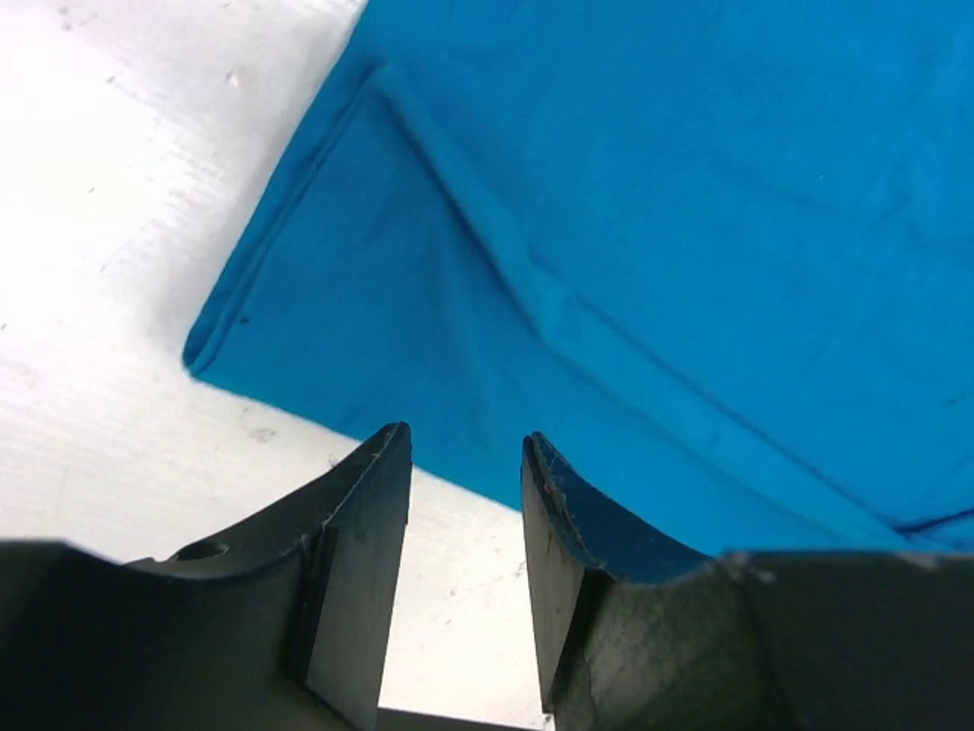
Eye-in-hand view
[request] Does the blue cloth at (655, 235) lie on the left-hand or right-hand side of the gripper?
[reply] right
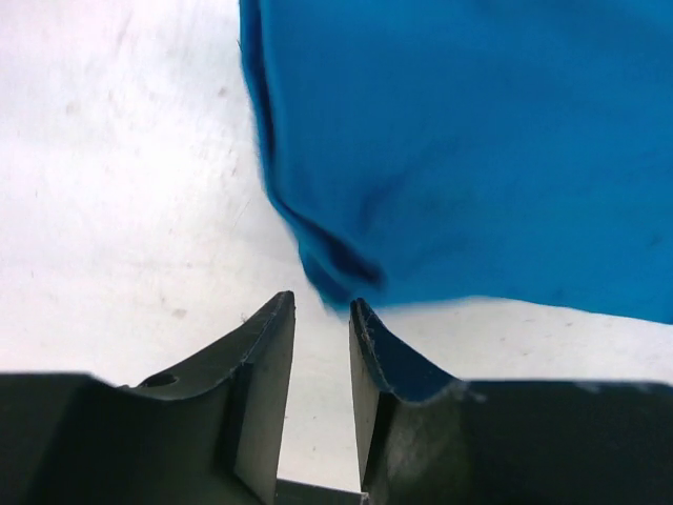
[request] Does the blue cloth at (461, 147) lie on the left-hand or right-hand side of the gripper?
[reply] right
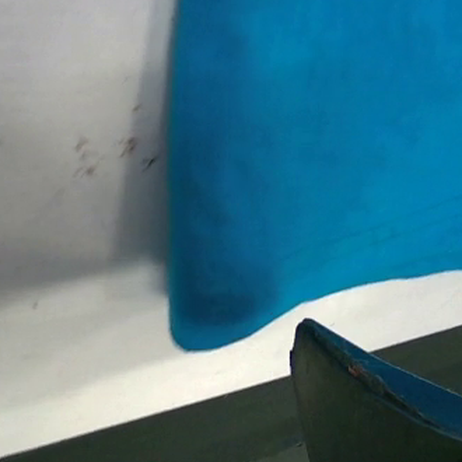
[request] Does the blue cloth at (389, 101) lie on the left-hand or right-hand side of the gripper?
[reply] right
